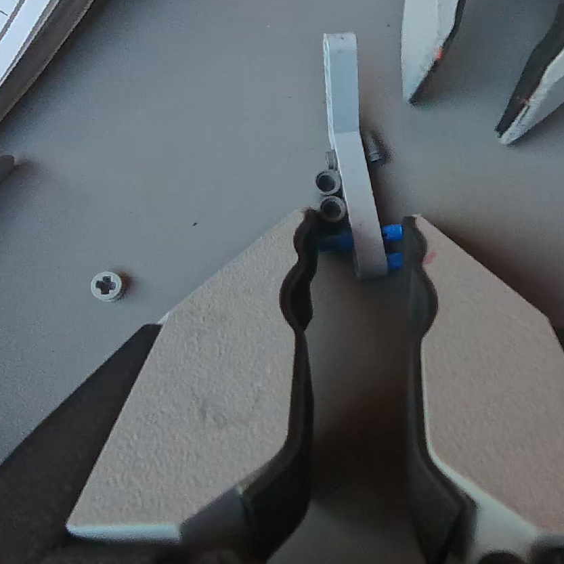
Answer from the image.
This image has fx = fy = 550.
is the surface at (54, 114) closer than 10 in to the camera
Yes
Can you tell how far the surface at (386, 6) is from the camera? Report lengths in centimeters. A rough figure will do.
About 17 cm
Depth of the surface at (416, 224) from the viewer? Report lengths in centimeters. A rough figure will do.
About 12 cm
